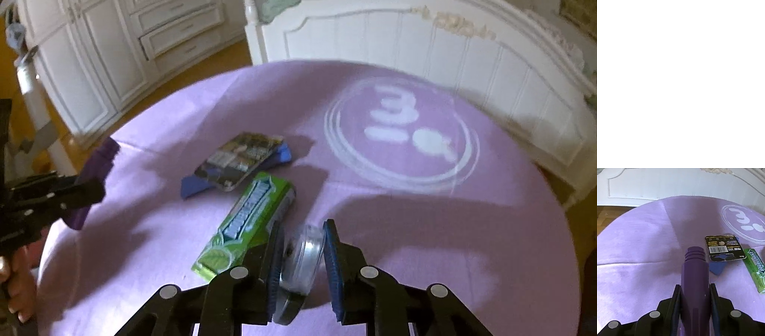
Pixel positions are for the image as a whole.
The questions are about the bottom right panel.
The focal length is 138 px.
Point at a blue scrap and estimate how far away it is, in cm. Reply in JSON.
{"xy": [717, 268], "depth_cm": 20.0}
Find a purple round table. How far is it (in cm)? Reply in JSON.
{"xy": [631, 244], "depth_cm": 18.8}
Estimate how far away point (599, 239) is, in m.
0.173
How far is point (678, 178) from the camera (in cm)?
85.7
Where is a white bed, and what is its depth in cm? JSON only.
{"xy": [676, 177], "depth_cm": 84.9}
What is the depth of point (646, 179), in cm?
83.1
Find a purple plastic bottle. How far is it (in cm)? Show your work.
Pixel: (695, 284)
Endpoints: (681, 296), (710, 295)
Size in the image = √((710 − 681)² + (296 − 295)²) = 29 px
Actual size ≈ 2.3 cm
Distance = focal length × actual size ÷ size in the image = 138 × 2.3 ÷ 29 = 10.9 cm
